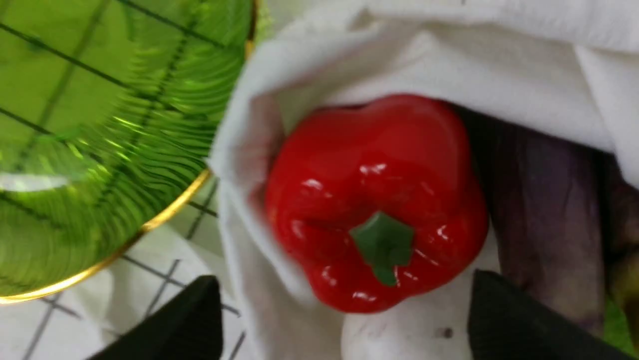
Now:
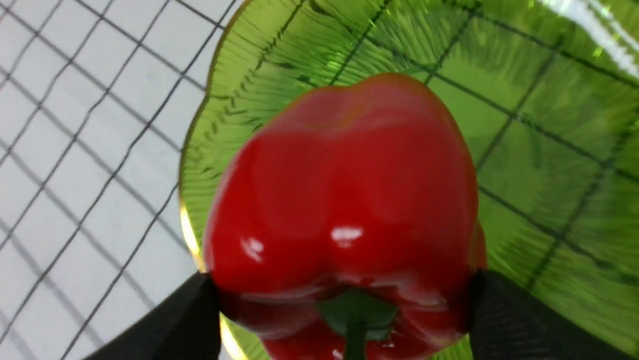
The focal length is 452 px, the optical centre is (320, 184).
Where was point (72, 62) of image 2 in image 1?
out of view
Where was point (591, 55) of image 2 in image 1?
out of view
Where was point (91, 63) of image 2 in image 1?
out of view
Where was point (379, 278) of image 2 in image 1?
on the gripper
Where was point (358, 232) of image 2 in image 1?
moved
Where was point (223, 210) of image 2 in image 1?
on the gripper
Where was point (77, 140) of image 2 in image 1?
out of view
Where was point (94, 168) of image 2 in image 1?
out of view
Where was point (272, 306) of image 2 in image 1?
on the gripper
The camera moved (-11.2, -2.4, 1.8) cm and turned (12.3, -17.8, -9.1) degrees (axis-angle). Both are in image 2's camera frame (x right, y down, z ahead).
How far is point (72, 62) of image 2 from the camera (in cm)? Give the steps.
Same point in image 1: out of view, so can't triangulate
Depth by eye: about 34.4 cm
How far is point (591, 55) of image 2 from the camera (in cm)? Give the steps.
Same point in image 1: out of view, so can't triangulate
Depth by eye: about 22.9 cm
